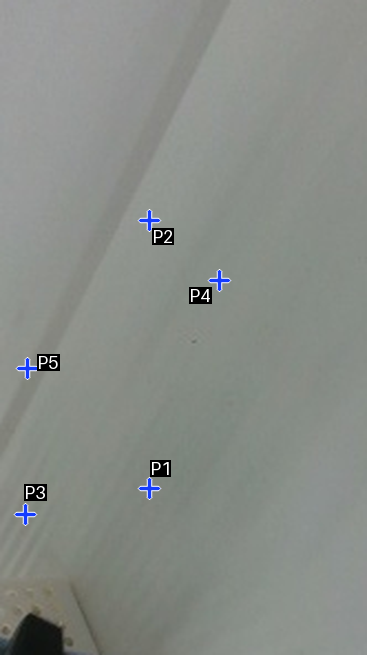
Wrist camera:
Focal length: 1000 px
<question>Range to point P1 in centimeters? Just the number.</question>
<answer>70.7</answer>
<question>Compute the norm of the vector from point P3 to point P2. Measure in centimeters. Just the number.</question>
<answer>27.2</answer>
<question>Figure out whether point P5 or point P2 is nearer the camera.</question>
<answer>point P2</answer>
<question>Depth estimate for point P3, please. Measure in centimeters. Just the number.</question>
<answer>83.1</answer>
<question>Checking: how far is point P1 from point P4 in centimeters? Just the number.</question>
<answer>15.7</answer>
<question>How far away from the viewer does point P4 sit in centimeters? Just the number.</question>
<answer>67.2</answer>
